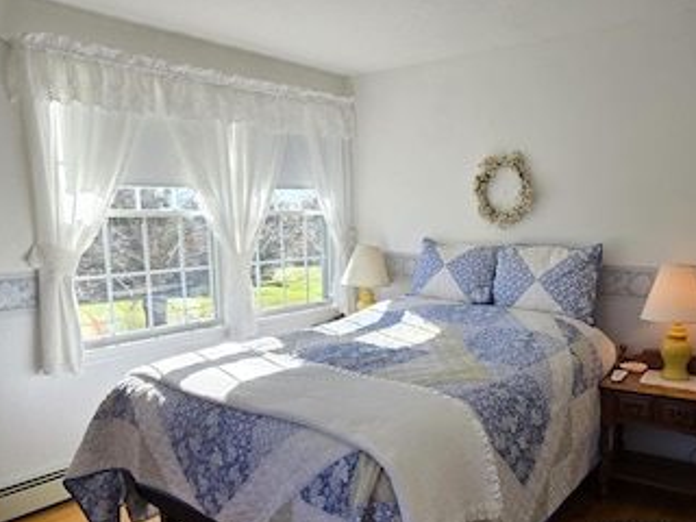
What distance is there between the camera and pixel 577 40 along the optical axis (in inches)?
122

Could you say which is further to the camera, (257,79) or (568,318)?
(257,79)

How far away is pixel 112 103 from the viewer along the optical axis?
10.2 ft

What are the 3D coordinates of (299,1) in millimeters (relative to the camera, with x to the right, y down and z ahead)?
(-189, -1157, 2776)

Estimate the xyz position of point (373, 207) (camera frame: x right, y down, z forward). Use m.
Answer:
(0.22, -0.37, 4.25)

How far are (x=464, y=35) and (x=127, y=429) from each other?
8.30ft

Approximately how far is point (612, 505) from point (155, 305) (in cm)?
266

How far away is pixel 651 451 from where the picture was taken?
113 inches

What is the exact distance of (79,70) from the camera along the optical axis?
303 centimetres

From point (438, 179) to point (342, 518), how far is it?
2.58 meters

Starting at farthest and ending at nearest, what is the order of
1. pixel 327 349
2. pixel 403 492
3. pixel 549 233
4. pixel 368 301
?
pixel 368 301 → pixel 549 233 → pixel 327 349 → pixel 403 492

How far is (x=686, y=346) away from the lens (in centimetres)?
251

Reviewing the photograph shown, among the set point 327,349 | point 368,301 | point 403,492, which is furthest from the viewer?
point 368,301

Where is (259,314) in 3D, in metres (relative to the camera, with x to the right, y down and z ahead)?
(-0.53, 0.35, 3.89)

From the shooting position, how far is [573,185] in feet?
10.4

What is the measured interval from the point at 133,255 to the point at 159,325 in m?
0.42

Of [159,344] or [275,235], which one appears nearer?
[159,344]

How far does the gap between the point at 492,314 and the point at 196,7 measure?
2042 mm

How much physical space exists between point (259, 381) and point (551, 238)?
6.30 feet

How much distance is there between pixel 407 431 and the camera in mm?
1714

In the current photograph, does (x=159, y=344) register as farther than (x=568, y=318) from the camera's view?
Yes

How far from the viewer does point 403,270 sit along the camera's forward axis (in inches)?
160

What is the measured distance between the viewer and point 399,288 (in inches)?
161
